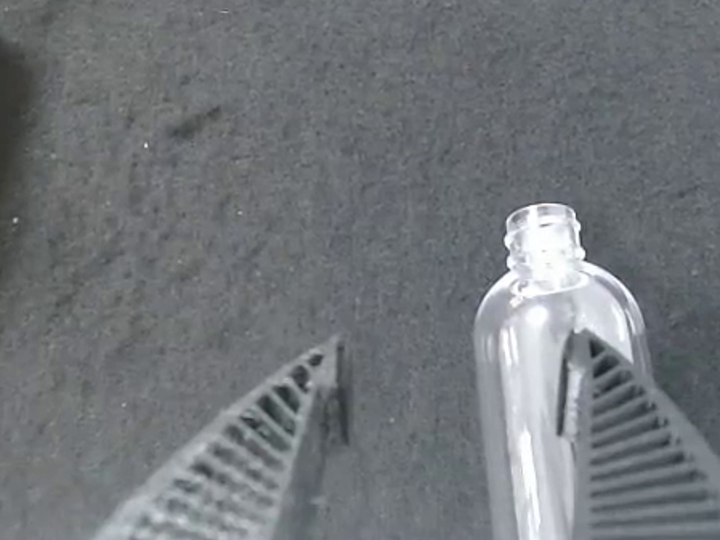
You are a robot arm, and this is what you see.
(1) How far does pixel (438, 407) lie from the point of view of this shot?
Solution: roughly 19.7 cm
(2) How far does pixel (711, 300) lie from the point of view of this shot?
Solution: roughly 19.4 cm
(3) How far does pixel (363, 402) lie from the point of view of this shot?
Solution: roughly 20.1 cm
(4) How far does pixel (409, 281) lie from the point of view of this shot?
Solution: roughly 21.1 cm
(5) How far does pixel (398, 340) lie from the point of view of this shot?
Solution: roughly 20.5 cm
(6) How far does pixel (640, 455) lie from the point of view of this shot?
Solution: roughly 10.4 cm
